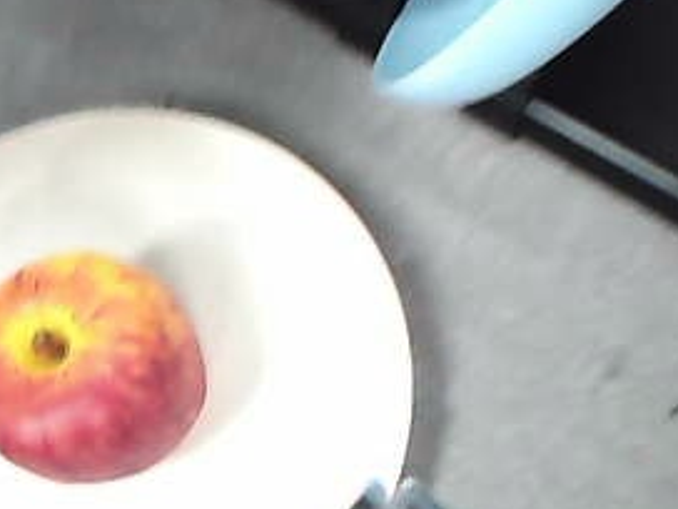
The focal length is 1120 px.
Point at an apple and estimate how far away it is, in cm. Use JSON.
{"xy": [78, 365], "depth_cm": 32.3}
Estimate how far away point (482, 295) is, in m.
0.394
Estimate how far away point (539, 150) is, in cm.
40.6
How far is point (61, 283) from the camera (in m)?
0.333
